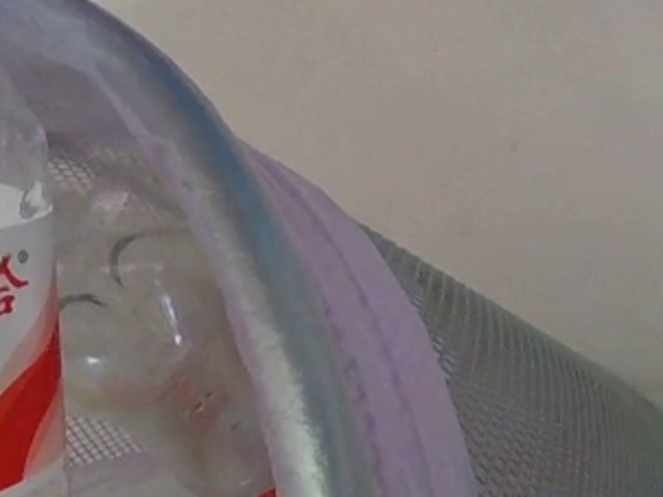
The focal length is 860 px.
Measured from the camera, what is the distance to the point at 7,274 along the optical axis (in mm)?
145

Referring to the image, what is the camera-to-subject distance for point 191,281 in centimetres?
19.0

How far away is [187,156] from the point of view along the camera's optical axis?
10.4cm

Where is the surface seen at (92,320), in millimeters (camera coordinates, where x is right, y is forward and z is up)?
(-54, 197, -17)

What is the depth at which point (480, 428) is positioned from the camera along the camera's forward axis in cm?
16.1

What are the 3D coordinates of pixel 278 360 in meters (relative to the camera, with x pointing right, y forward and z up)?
(-0.005, 0.088, -0.012)

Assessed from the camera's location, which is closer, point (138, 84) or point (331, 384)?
point (331, 384)

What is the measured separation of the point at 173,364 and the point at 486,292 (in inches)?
8.60

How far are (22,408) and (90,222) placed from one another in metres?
0.053

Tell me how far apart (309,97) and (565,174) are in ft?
0.554

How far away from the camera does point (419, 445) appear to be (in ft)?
0.357

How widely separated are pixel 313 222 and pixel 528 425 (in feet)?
0.284

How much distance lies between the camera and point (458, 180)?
1.367 ft

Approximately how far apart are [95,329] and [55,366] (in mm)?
38

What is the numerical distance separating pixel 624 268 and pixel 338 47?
216 millimetres

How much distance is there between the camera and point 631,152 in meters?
0.367

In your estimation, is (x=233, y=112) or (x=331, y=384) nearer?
(x=331, y=384)

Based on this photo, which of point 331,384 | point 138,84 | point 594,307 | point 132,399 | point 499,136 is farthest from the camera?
point 499,136

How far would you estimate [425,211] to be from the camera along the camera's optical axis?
0.424 meters

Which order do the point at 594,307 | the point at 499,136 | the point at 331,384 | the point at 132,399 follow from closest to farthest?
the point at 331,384 < the point at 132,399 < the point at 594,307 < the point at 499,136

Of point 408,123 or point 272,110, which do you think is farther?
point 272,110

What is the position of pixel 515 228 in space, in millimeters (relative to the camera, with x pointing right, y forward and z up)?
(84, 391, 9)

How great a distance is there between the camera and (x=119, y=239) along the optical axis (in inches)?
7.47
